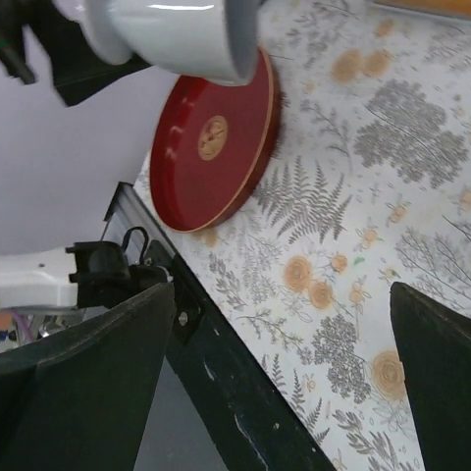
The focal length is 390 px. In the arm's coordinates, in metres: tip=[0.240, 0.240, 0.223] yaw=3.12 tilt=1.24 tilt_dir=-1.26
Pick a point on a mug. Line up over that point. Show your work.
Mug: pixel (198, 38)
Spot straight below the gripper: (470, 310)
Error right in the picture ≈ -0.065 m
Error up in the picture ≈ 0.151 m
Picture right, in the arm's axes = (cos(yaw), sin(yaw)) = (cos(3.12), sin(3.12)) = (-1.000, 0.022)
Picture up, in the arm's axes = (-sin(yaw), cos(yaw)) = (-0.022, -1.000)
Move = error right × picture right + error up × picture up = -0.065 × (-1.000, 0.022) + 0.151 × (-0.022, -1.000) = (0.062, -0.152) m
Target = tip + move = (0.240, 0.240) + (0.062, -0.152) = (0.302, 0.088) m
Distance to move = √(0.062² + (-0.152)²) = 0.164 m
Lined up before moving (within 0.02 m)? 0.164 ≥ 0.02, so no
